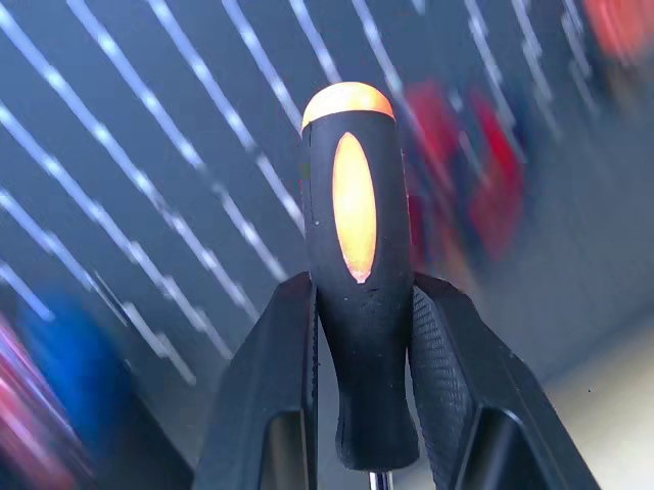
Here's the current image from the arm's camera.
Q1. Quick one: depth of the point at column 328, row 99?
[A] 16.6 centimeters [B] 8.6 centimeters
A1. [B] 8.6 centimeters

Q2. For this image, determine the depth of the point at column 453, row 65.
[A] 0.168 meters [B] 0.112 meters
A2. [A] 0.168 meters

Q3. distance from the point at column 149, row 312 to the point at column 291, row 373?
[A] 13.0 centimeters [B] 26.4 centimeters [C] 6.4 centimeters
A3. [A] 13.0 centimeters

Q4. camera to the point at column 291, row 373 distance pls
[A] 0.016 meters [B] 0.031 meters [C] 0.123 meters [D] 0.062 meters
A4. [D] 0.062 meters

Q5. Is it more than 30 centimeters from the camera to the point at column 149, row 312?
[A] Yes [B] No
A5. [B] No

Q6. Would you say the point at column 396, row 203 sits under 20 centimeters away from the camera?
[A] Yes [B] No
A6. [A] Yes

